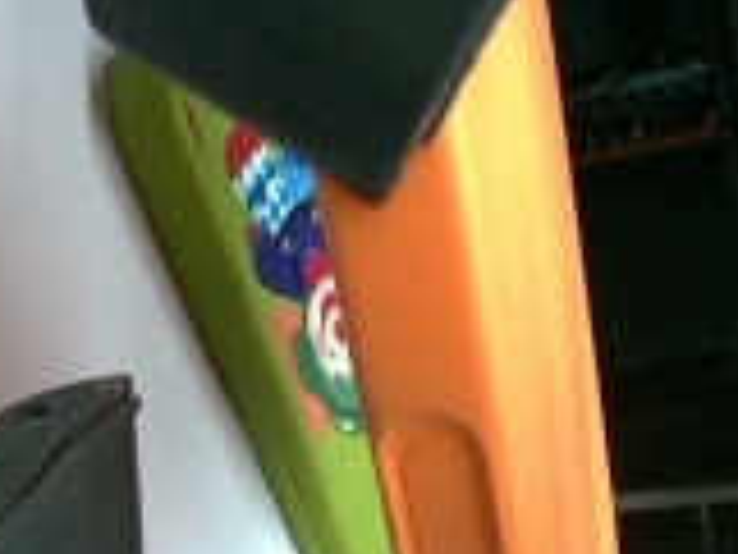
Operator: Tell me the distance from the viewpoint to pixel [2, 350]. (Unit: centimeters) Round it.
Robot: 15
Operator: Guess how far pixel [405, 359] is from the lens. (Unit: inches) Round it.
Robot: 3
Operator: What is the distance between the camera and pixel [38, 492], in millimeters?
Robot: 76
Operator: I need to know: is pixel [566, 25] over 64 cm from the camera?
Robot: Yes.
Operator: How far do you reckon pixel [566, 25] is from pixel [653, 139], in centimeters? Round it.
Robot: 52
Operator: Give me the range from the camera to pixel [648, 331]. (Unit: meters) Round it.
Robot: 1.57
